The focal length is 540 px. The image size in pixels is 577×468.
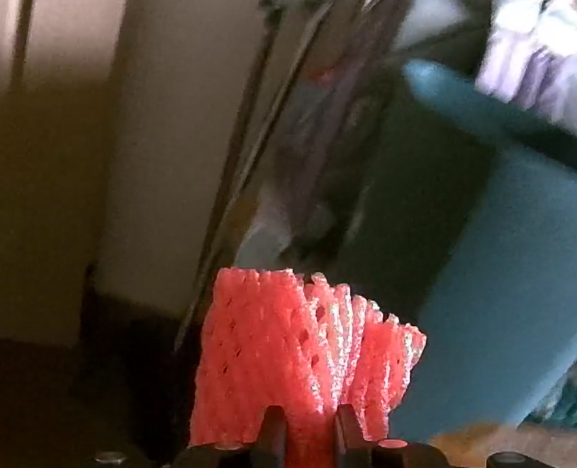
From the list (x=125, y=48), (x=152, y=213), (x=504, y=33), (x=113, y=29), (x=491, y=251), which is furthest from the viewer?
(x=152, y=213)

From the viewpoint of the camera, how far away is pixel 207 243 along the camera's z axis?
2.776ft

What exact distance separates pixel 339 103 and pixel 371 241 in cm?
25.5

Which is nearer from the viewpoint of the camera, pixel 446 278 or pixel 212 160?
pixel 446 278

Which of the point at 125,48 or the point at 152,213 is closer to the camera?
the point at 125,48

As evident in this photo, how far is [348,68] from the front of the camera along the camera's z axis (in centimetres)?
58.2

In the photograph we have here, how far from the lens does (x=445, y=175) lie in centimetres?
31.9

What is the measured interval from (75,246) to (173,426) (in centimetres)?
33.3

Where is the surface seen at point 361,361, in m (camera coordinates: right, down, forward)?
(0.020, 0.035, 0.144)

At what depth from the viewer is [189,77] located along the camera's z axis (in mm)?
772

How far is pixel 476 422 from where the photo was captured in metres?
0.42

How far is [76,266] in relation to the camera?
83.8 cm

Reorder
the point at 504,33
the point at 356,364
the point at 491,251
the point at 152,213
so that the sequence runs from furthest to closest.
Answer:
the point at 152,213 > the point at 504,33 > the point at 491,251 > the point at 356,364

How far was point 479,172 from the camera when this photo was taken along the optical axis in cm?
30.6

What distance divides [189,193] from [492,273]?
615 millimetres

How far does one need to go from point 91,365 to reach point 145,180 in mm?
353

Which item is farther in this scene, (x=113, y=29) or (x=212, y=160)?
(x=212, y=160)

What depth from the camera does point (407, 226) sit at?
35.1 centimetres

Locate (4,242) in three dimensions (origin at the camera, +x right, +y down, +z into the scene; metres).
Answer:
(-0.459, 0.004, 0.786)

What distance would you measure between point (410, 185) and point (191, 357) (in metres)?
0.65

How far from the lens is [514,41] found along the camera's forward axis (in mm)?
494

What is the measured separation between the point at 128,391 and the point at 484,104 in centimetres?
74.3

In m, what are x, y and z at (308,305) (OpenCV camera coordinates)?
(0.005, 0.018, 0.138)
